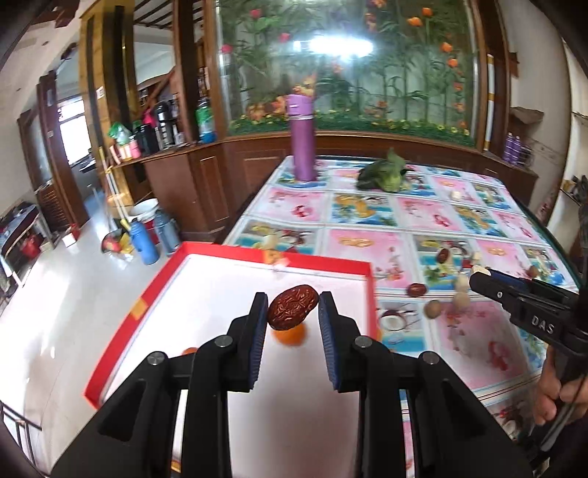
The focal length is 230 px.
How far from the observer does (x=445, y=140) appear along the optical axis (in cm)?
113.4

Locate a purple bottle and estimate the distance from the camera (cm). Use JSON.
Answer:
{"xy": [302, 138], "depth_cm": 51.0}

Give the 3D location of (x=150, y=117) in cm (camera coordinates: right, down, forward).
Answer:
(-112.5, -99.7, 133.9)

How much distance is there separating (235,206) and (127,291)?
1040 mm

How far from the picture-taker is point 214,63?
1.050m

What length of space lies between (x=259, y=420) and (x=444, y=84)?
1778mm

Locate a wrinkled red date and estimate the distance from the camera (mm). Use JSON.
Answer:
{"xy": [292, 307], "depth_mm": 113}

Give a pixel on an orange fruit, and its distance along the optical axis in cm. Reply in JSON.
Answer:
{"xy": [291, 335], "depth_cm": 19.5}

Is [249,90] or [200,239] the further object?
[200,239]

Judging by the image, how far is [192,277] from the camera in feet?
0.950

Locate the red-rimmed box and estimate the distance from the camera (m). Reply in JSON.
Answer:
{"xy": [228, 294], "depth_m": 0.266}

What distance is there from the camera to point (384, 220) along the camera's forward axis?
0.402 meters

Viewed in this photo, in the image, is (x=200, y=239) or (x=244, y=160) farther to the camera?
(x=200, y=239)

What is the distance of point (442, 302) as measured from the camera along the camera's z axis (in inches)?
9.52

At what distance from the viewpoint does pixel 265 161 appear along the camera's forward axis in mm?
1392

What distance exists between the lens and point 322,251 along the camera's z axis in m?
0.344

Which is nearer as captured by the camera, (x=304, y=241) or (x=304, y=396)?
(x=304, y=396)

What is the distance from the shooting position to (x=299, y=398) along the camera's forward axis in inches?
6.41

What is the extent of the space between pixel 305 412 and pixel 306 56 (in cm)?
152.5

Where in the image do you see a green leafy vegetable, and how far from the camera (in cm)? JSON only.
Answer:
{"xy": [384, 177], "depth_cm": 47.7}

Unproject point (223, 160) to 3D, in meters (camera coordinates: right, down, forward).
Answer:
(-0.465, -0.560, 1.418)

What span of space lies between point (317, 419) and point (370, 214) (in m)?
0.366
